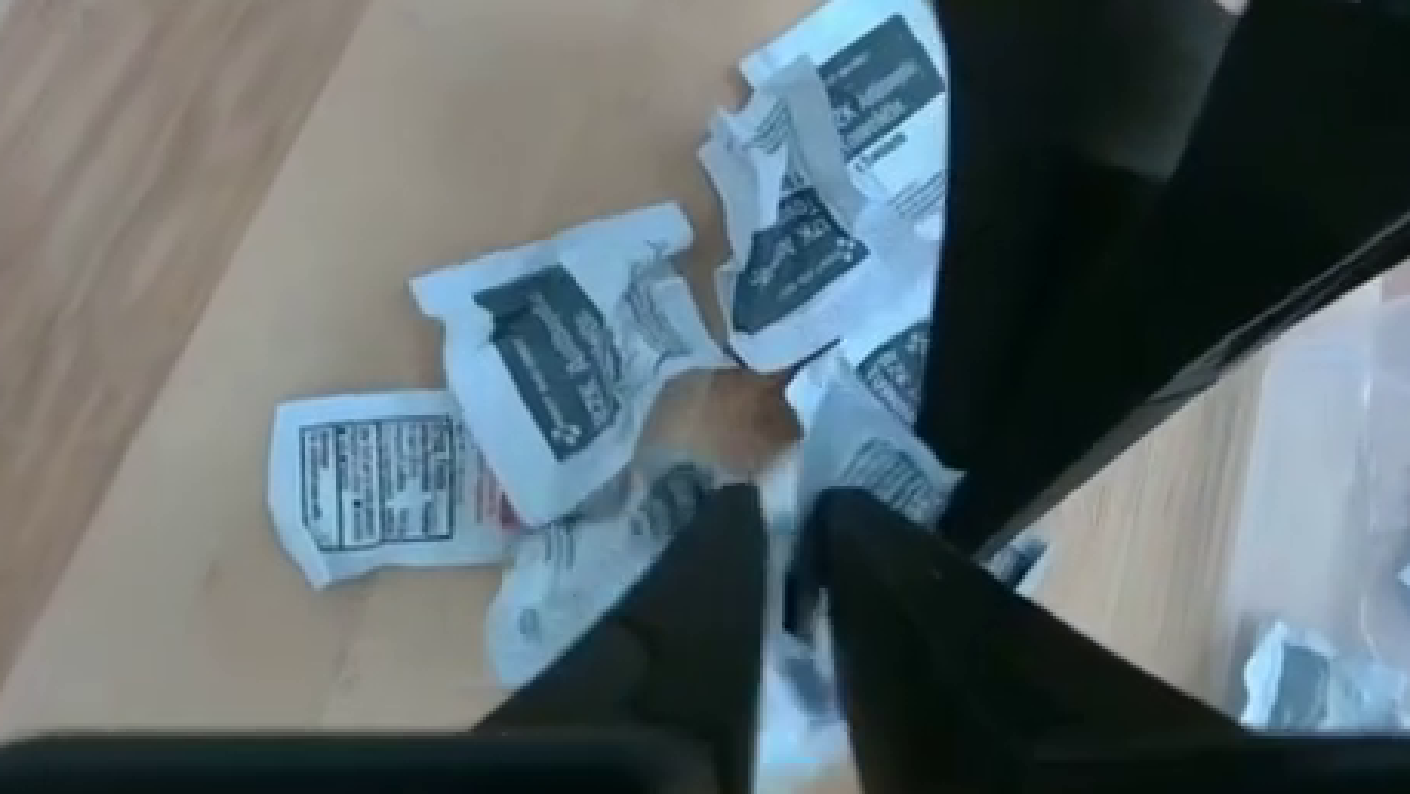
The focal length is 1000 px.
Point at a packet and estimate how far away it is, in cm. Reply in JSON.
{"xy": [564, 309], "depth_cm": 17.9}
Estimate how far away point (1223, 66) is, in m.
0.085
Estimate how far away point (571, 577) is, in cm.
17.4
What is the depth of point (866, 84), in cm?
21.5
